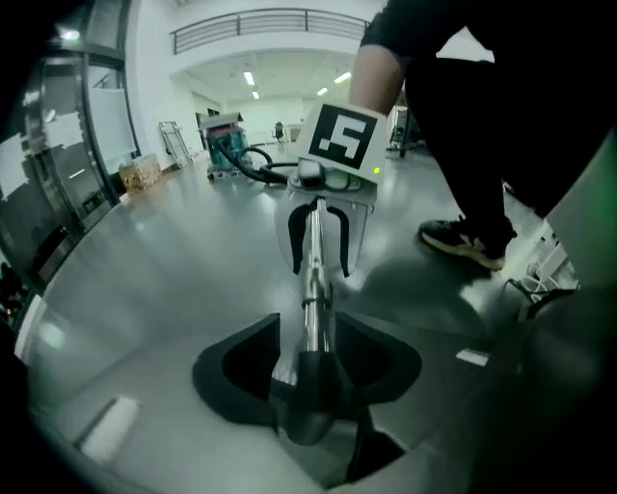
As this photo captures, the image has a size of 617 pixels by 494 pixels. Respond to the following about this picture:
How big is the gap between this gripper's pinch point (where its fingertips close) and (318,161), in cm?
13.8

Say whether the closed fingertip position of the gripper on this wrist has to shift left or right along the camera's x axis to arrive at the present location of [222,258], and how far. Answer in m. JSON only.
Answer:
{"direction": "left", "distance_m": 0.233}

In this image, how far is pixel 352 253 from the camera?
0.172 metres

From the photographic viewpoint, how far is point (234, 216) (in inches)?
19.88

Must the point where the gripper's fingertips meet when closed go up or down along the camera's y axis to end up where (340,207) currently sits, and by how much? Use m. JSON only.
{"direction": "up", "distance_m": 0.096}

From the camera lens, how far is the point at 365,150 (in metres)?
0.117

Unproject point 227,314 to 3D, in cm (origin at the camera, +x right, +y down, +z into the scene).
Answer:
(-15.5, 13.6, 24.1)

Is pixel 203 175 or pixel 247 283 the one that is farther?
pixel 203 175

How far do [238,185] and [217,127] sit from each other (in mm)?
463

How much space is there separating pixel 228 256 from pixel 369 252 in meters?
0.366

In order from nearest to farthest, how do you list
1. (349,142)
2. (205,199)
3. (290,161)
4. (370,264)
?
(349,142)
(370,264)
(205,199)
(290,161)

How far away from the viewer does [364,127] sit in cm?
11.1

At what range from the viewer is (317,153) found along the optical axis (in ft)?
0.432

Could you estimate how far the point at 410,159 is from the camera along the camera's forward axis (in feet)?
4.658

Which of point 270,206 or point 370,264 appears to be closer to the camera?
point 370,264

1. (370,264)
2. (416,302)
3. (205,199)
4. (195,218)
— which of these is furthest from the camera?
(205,199)

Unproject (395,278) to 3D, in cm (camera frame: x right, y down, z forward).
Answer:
(19.6, 7.9, 29.2)

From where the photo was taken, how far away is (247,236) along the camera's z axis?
411 mm

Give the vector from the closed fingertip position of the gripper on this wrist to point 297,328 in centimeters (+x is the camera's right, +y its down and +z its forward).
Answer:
(-2.6, 9.2, 11.6)

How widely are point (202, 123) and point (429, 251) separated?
4.467ft

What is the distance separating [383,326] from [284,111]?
820.9cm

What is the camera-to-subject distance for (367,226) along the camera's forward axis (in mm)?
439

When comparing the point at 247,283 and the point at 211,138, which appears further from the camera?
the point at 211,138

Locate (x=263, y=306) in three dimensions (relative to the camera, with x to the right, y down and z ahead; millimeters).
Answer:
(-84, 120, 256)

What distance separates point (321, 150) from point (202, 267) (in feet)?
1.235

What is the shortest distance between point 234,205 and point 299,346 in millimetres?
574

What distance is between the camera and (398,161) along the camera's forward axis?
1.249 metres
